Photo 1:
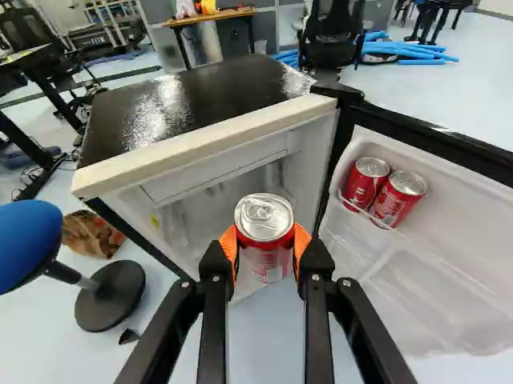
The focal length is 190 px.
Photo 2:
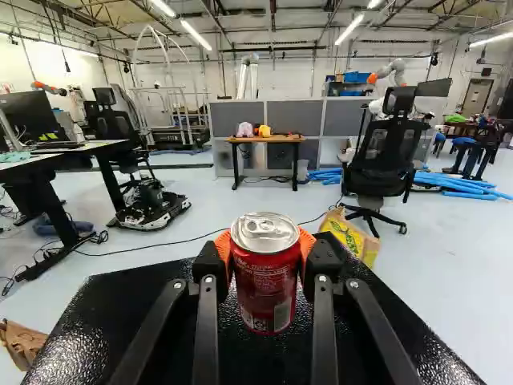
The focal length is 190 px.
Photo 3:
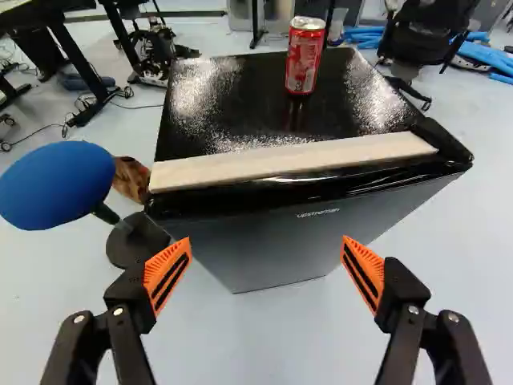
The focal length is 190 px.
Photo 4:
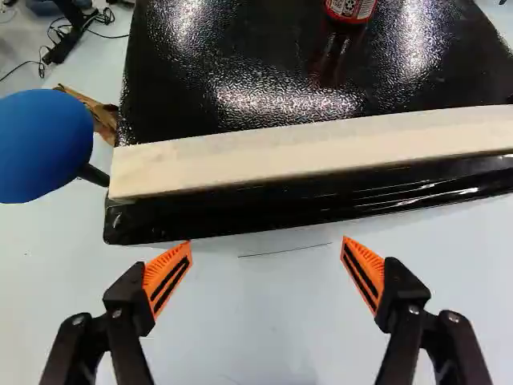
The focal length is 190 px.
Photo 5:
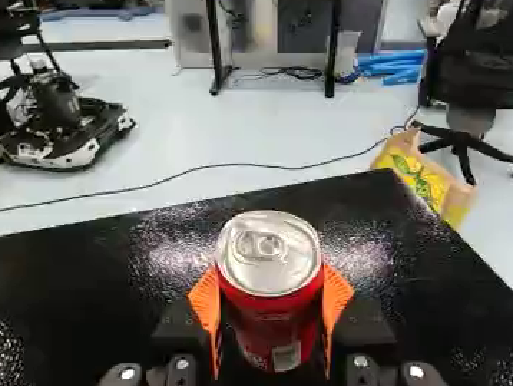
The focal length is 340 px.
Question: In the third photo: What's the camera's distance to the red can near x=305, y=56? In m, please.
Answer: Close to 0.317 metres.

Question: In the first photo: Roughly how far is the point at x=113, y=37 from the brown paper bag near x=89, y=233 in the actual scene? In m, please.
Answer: roughly 5.149 metres

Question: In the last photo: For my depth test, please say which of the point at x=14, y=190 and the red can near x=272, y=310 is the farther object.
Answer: The point at x=14, y=190 is more distant.

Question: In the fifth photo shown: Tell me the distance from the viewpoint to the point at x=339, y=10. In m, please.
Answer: The depth is 2.357 metres.

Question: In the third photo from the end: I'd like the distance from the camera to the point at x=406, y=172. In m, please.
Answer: Estimated at 0.284 metres.

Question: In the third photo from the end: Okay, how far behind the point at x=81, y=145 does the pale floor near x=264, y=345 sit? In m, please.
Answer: It's 0.202 metres farther away.

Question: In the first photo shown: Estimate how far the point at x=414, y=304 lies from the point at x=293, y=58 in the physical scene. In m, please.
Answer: Estimated: 3.232 metres.

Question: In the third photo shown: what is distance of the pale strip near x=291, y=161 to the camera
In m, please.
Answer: That's 0.280 metres.

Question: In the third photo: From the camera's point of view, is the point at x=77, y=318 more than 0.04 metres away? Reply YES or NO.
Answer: YES.

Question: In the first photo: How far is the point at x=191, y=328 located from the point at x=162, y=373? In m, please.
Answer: Just about 0.885 metres.

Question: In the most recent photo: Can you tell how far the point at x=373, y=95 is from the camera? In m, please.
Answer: Somewhere near 2.588 metres.

